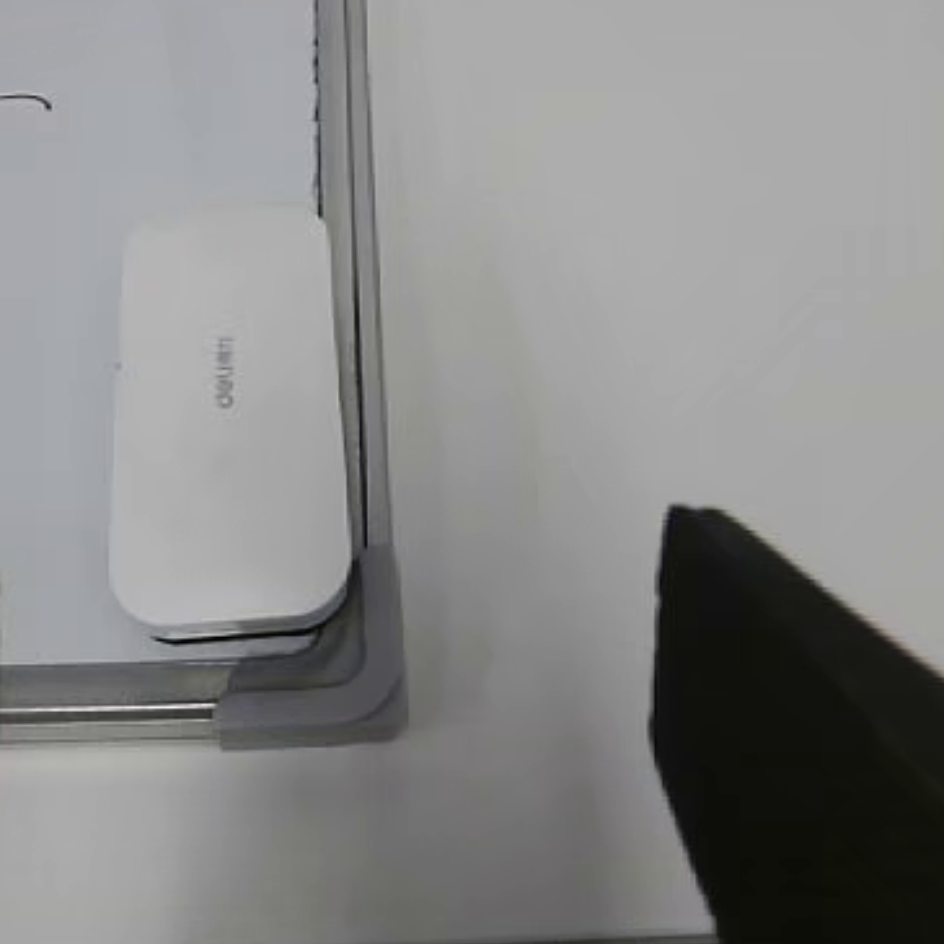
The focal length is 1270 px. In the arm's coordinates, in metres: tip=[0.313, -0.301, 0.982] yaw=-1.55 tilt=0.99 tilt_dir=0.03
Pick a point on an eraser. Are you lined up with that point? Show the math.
Eraser: at (223, 422)
Going straight down, the gripper lands at: (318, 918)
Gap right in the picture ~ -0.025 m
Gap up in the picture ~ 0.119 m
Picture right, in the arm's axes = (cos(yaw), sin(yaw)) = (cos(-1.55), sin(-1.55)) = (0.021, -1.000)
Picture up, in the arm's axes = (-sin(yaw), cos(yaw)) = (1.000, 0.021)
Move = gap right * picture right + gap up * picture up = -0.025 * (0.021, -1.000) + 0.119 * (1.000, 0.021) = (0.118, 0.027) m
New position = tip + move = (0.313, -0.301) + (0.118, 0.027) = (0.431, -0.274) m
Length of the move = sqrt(0.118**2 + 0.027**2) = 0.121 m
Lined up (within 0.02 m)? 0.121 >= 0.02, so no
